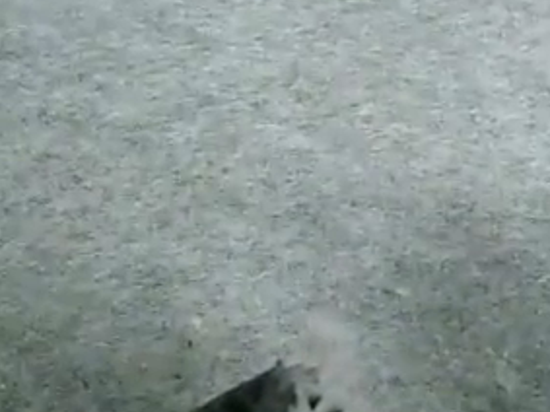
The camera's distance to the surface at <253, 247> comes out to 0.273 m.
The camera sees the surface at <92, 30> at a depth of 0.365 m.
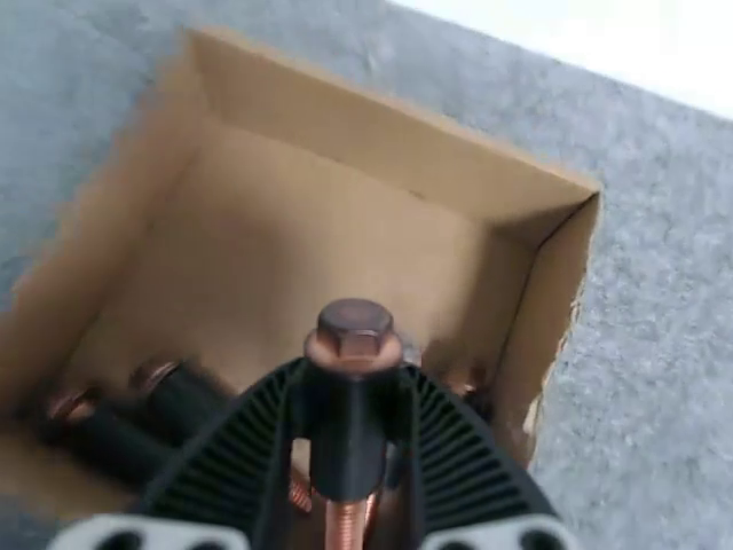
The camera's distance to the surface at <551, 49> comes out to 0.252 m.
The camera sees the surface at <39, 36> at a depth of 0.234 m.
